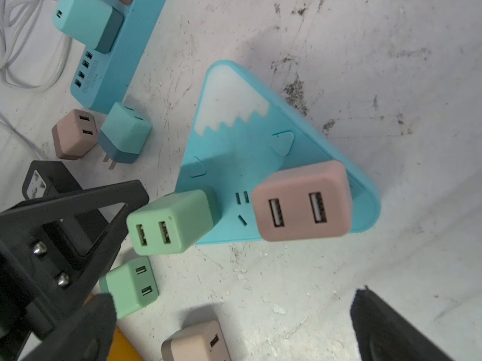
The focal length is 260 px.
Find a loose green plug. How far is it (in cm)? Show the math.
Location: (131, 287)
Edges: (120, 266), (142, 308)
Apparent size = √((142 − 120)² + (308 − 266)²) = 47 px
Actual size ≈ 4.0 cm
Depth = focal length × actual size ÷ apparent size = 260 × 4.0 ÷ 47 = 22.1 cm
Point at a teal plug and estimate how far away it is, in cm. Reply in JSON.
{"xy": [84, 15], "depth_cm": 22.4}
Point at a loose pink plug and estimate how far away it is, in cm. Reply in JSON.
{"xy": [198, 355], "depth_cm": 19.0}
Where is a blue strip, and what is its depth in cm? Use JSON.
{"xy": [124, 50], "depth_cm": 26.2}
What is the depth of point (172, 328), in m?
0.235
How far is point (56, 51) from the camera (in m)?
0.366
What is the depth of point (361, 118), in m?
0.173
